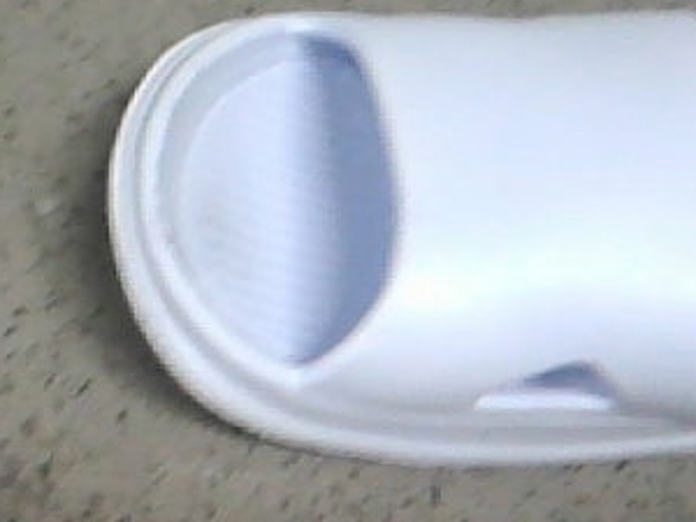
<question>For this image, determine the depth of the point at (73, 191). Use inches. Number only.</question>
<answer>9.1</answer>
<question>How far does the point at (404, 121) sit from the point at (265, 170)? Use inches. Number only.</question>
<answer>1.2</answer>
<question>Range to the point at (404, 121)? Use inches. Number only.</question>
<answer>8.7</answer>
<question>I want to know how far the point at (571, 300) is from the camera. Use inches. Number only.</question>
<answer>8.5</answer>
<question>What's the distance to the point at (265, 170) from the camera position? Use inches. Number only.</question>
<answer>9.1</answer>
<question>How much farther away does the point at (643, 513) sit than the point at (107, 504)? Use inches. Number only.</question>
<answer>2.3</answer>
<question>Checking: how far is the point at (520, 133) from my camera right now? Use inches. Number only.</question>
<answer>9.0</answer>
